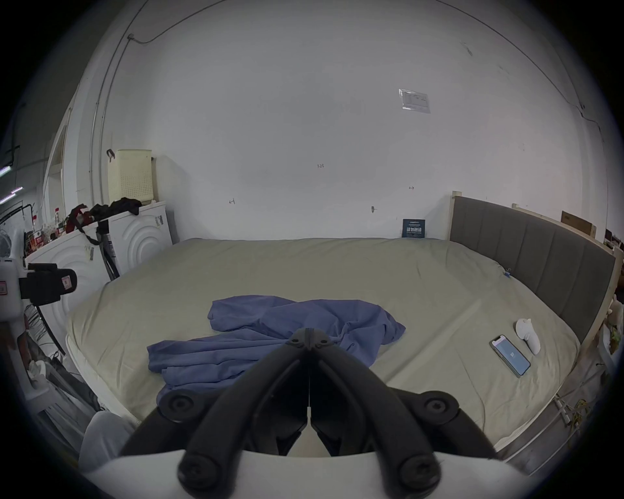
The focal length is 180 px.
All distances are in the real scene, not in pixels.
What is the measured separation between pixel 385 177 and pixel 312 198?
1.624 ft

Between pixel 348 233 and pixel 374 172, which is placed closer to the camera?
pixel 374 172

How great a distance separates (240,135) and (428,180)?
131.4cm

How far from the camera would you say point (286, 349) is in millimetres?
82

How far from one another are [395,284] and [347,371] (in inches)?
23.81

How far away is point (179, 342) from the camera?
12.92 inches

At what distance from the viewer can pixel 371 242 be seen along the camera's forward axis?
1.035 m

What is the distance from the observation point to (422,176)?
3.391 feet

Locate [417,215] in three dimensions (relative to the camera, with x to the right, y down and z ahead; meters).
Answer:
(0.723, -0.235, 1.127)

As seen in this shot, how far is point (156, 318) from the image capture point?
1.387 ft

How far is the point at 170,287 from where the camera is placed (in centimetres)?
59.2

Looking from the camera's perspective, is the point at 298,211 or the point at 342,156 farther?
the point at 298,211

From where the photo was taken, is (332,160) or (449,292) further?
(332,160)

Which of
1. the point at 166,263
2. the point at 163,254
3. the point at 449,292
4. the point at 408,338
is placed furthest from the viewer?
the point at 163,254

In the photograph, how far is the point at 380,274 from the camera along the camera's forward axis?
2.216 feet

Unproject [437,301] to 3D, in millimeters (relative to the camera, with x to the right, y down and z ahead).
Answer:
(390, 162, 478)

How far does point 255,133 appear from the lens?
1037 mm

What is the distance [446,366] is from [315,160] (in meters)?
1.170

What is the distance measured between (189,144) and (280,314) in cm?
146.3

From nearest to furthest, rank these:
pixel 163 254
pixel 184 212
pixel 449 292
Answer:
pixel 449 292 → pixel 163 254 → pixel 184 212

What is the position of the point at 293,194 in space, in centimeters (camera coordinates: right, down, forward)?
(-12.3, -35.9, 116.1)

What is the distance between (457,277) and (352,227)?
73.8 cm

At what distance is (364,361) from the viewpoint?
0.303 m
